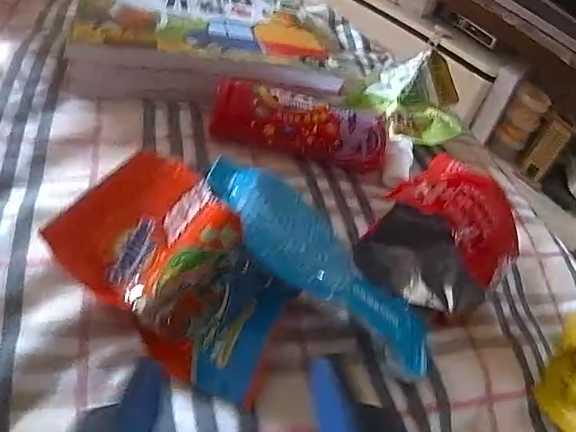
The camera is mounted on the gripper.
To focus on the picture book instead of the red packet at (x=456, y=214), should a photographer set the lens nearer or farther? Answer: Farther.
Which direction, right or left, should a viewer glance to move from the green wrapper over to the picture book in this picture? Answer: Left.
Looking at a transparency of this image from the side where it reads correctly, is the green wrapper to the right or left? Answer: Right.
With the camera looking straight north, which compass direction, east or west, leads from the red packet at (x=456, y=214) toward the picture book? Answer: West.
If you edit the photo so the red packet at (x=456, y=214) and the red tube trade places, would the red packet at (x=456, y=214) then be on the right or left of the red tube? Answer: Left.
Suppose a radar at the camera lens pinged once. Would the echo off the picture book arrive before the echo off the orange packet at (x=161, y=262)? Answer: No.
